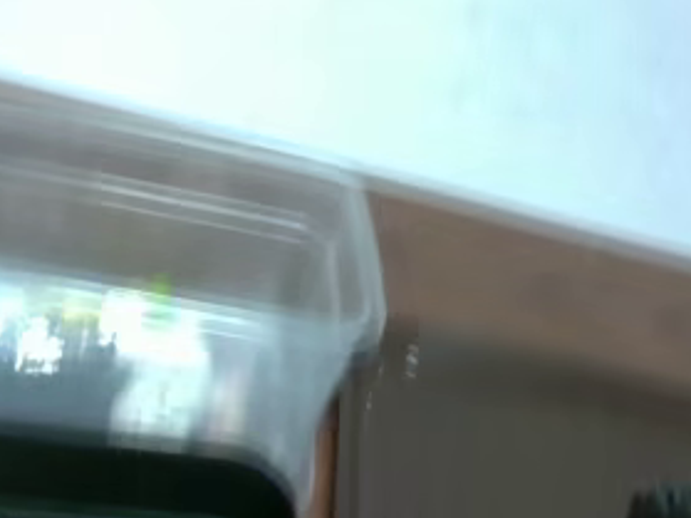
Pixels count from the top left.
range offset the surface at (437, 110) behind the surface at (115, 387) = 29.2 cm
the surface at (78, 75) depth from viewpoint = 60.4 cm
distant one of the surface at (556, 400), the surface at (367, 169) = the surface at (367, 169)
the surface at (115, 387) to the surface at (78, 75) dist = 36.7 cm
